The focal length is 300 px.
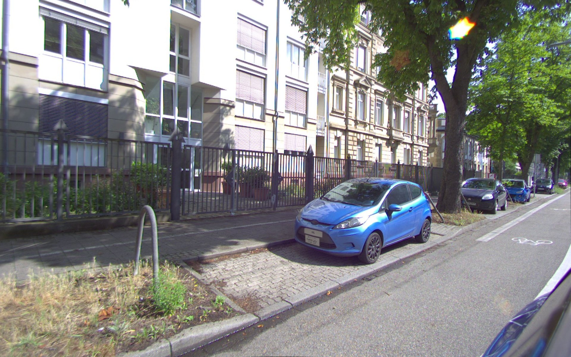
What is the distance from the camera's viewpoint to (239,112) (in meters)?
16.5

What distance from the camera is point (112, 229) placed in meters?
6.53

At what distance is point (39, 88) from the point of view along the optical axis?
10374 millimetres

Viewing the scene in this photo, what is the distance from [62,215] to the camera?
6.41 m

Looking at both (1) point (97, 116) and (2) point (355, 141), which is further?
(2) point (355, 141)

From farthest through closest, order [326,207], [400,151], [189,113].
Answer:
[400,151], [189,113], [326,207]

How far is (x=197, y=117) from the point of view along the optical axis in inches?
678

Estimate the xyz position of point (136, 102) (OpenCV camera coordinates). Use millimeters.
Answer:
(-6255, -3005, 12764)

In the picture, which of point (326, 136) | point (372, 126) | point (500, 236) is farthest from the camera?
point (372, 126)

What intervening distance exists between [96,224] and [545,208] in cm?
1914

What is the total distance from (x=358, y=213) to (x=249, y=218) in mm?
3981

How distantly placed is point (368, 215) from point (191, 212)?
4.93m

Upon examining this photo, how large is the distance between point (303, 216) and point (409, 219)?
232 centimetres

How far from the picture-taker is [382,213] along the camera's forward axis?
18.2 feet

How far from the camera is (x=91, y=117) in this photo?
11.5 m

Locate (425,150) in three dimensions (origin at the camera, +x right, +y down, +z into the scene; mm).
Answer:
(16382, -2757, 33698)

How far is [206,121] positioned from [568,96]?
76.8 feet

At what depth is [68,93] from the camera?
35.9 ft

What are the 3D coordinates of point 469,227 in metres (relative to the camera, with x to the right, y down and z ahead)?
(5.51, 1.49, 8.67)

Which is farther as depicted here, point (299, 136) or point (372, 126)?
point (372, 126)

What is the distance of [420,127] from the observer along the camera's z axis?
33367 millimetres

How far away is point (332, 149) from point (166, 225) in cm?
1665

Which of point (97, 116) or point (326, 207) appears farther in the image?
point (97, 116)
